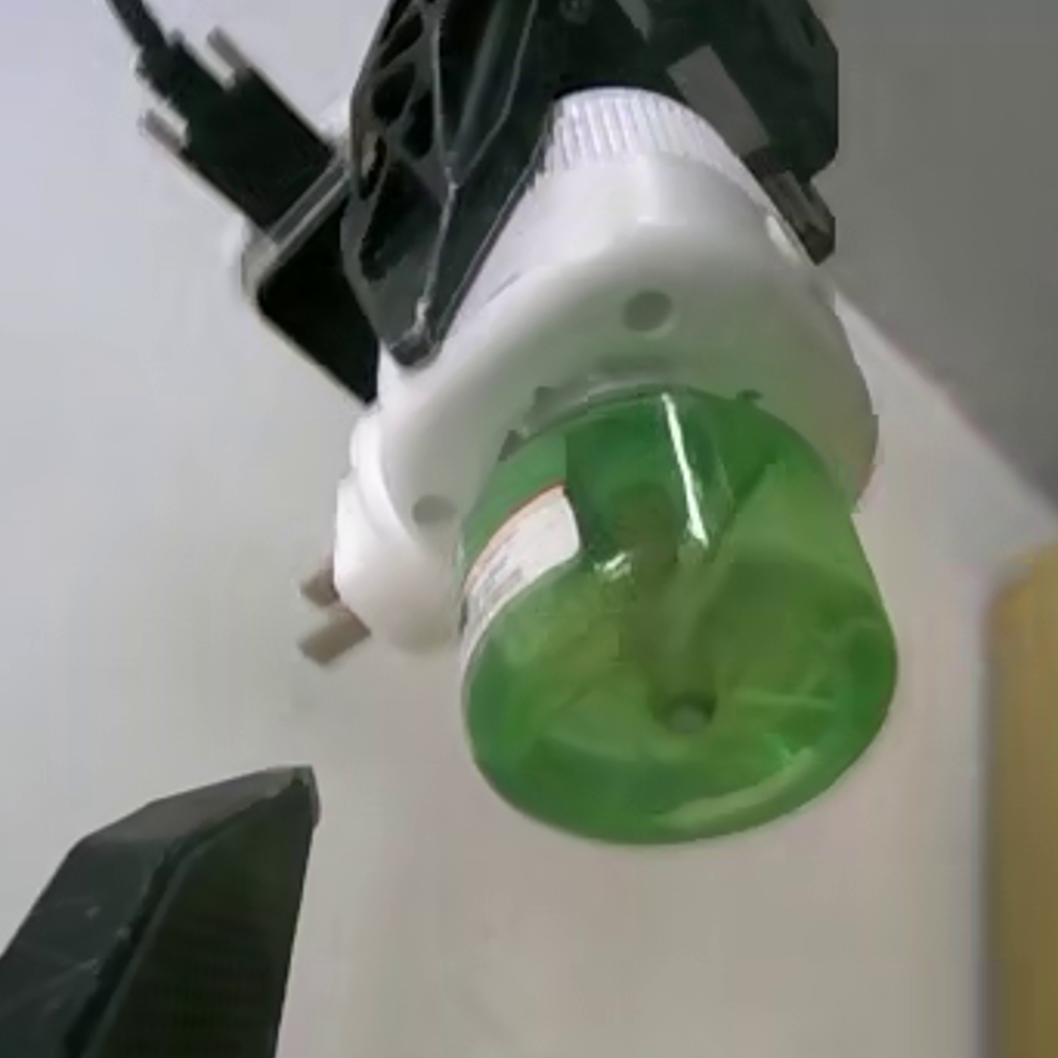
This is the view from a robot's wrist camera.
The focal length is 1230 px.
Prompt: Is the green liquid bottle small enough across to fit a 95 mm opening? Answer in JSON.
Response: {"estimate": true}

